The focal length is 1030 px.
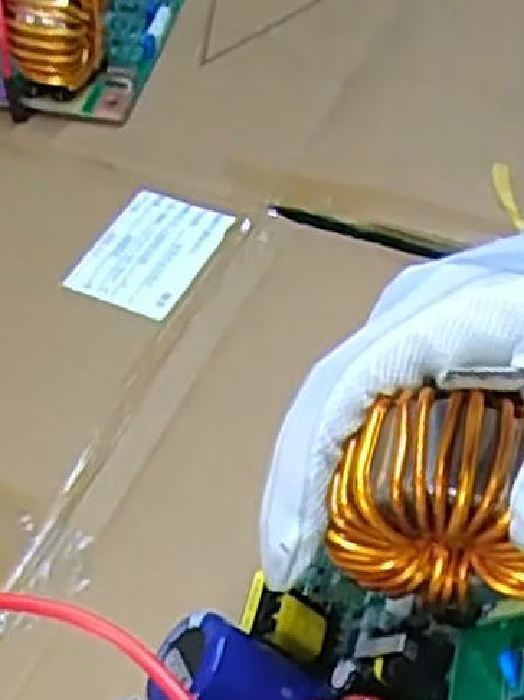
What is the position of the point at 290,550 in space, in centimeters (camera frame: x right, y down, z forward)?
(0.7, 4.8, 24.8)

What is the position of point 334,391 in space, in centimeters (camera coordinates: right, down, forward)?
(1.8, 1.0, 25.1)

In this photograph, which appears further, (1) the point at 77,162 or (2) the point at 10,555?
(1) the point at 77,162

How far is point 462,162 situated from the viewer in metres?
0.479

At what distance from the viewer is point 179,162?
0.498 metres

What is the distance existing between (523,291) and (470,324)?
18 mm

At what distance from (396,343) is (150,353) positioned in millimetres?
192

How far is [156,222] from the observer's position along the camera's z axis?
47.5cm

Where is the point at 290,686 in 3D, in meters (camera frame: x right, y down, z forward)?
(0.008, 0.092, 0.283)

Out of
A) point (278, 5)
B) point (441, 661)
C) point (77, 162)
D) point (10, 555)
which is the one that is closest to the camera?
point (441, 661)

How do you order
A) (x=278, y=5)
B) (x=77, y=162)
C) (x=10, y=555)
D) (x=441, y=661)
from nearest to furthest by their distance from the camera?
(x=441, y=661), (x=10, y=555), (x=77, y=162), (x=278, y=5)

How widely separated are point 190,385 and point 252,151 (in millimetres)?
136

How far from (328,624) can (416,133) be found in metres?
0.267

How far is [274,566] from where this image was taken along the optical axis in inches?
9.85

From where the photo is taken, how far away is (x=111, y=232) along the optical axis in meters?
0.471

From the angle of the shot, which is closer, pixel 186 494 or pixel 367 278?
pixel 186 494

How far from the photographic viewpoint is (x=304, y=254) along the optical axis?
46.0cm

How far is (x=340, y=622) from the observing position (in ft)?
1.028

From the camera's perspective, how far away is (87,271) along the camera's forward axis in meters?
0.456

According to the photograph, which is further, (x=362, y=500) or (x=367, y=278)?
(x=367, y=278)

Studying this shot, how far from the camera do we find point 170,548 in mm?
373

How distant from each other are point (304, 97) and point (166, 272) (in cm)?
13.2
